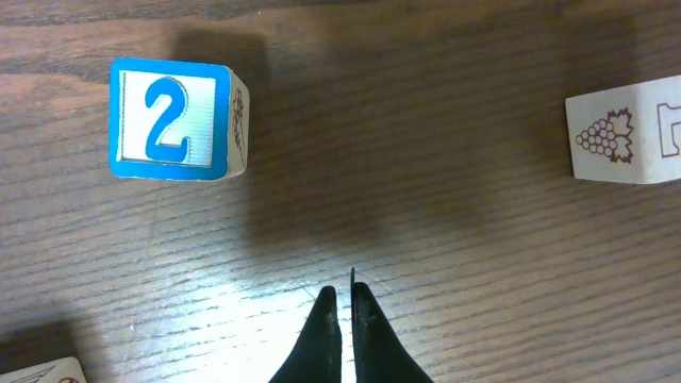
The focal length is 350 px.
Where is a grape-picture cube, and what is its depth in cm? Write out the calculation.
Location: (623, 118)
Edge pixels: (622, 87), (633, 183)
Size in the image = sqrt((633 - 622)**2 + (183 - 87)**2) = 97 px
True size ~ 2.9 cm
Depth = focal length * true size / size in the image = 350 * 2.9 / 97 = 10.5 cm
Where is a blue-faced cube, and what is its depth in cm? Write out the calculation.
Location: (181, 101)
Edge pixels: (176, 178), (181, 62)
Size in the image = sqrt((181 - 176)**2 + (178 - 62)**2) = 116 px
True size ~ 2.9 cm
Depth = focal length * true size / size in the image = 350 * 2.9 / 116 = 8.8 cm
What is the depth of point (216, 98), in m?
0.087
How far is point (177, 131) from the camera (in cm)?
8.7
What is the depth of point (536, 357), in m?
0.135
